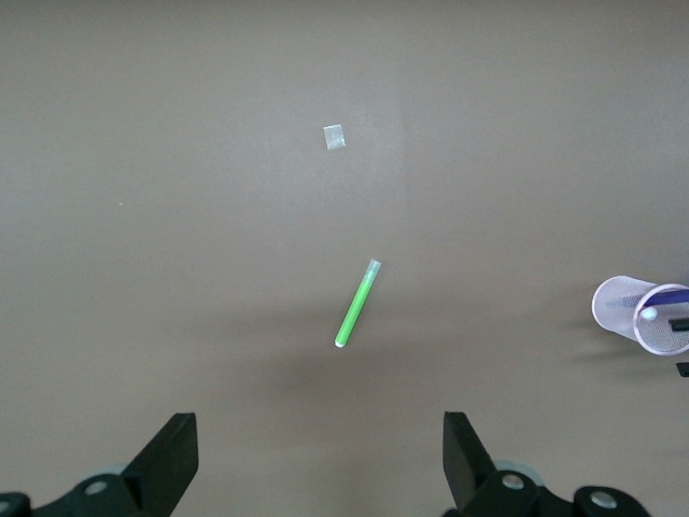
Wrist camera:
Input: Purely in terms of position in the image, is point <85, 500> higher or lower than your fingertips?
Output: lower
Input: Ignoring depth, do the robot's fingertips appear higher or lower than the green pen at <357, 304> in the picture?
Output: lower
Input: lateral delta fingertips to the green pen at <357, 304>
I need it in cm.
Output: 2.4 centimeters right
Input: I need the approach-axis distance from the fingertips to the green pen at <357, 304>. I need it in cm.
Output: 41.4 centimeters
